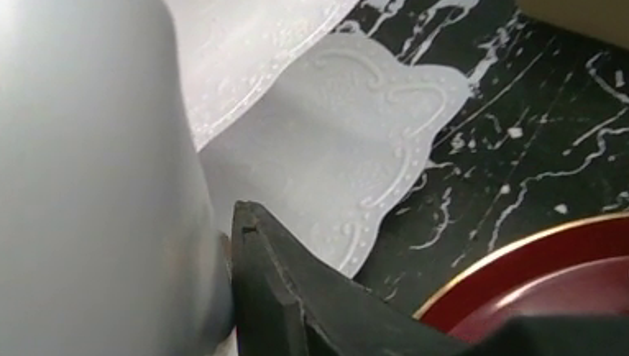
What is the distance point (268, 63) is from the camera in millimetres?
259

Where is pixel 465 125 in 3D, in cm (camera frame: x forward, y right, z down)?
(41.1, 8.0, -2.9)

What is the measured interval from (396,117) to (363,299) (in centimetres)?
31.3

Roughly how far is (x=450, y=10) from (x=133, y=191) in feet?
1.357

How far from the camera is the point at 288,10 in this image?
280mm

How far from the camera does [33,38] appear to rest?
0.062 metres

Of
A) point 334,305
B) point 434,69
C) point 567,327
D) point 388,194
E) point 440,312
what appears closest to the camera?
point 567,327

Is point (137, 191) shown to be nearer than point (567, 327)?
No

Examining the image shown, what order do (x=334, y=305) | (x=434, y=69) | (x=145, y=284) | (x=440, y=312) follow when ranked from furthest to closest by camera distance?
(x=434, y=69) → (x=440, y=312) → (x=334, y=305) → (x=145, y=284)

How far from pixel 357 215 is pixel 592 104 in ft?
0.469

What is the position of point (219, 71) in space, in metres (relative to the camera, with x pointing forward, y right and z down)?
(0.260, -0.035, -0.039)

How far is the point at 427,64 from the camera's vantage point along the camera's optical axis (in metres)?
0.434

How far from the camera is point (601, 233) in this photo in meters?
0.350

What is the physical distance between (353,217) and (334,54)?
105 mm

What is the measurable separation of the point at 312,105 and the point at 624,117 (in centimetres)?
16.0

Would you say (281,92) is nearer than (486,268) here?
No

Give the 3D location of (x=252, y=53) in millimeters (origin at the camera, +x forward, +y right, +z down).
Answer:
(265, -24, -47)

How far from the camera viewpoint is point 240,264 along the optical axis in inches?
5.01

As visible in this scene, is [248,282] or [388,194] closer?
[248,282]

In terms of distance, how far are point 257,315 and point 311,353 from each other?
0.035 m

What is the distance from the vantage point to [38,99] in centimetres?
6.1

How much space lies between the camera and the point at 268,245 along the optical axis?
0.379ft

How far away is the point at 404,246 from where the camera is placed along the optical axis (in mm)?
375
